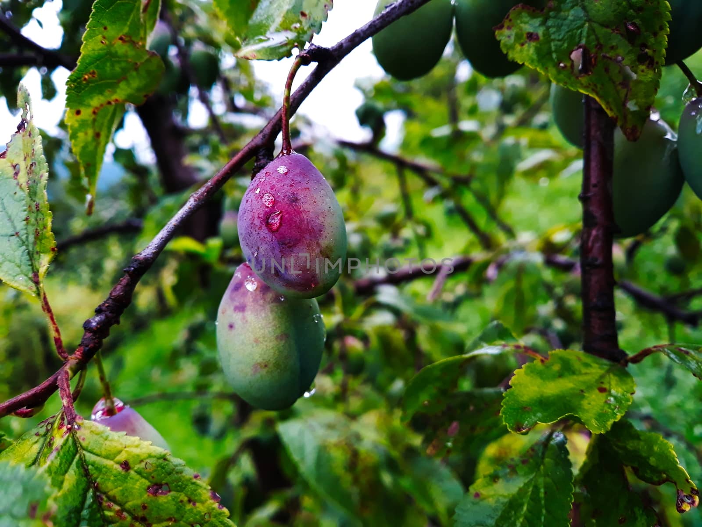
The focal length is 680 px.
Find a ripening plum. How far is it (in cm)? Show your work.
Position in the image: (267, 341)
Edges: (242, 264), (288, 406)
Size in the image = sqrt((288 - 242)**2 + (406 - 264)**2) = 149 px
Actual size ~ 4.6 cm
Distance from the camera = focal length * actual size / size in the image = 680 * 4.6 / 149 = 21.0 cm
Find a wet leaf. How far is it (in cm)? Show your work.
Position in the image: (568, 392)
Edges: (503, 400), (634, 385)
Size in the image = sqrt((634 - 503)**2 + (400 - 385)**2) = 132 px
Actual size ~ 3.5 cm
Distance from the camera = focal length * actual size / size in the image = 680 * 3.5 / 132 = 18.0 cm
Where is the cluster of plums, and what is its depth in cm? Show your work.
Position in the image: (280, 283)
Edges: (261, 407), (301, 154)
Size in the image = sqrt((301 - 261)**2 + (407 - 154)**2) = 256 px
Actual size ~ 7.1 cm
Distance from the camera = focal length * actual size / size in the image = 680 * 7.1 / 256 = 18.9 cm
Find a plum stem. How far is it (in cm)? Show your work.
Position in the image: (286, 100)
Edges: (281, 154), (300, 51)
Size in the image = sqrt((300 - 281)**2 + (154 - 51)**2) = 105 px
Actual size ~ 2.7 cm
Distance from the camera = focal length * actual size / size in the image = 680 * 2.7 / 105 = 17.5 cm
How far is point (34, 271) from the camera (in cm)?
17.8
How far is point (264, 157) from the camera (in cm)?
18.9
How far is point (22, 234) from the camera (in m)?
0.18
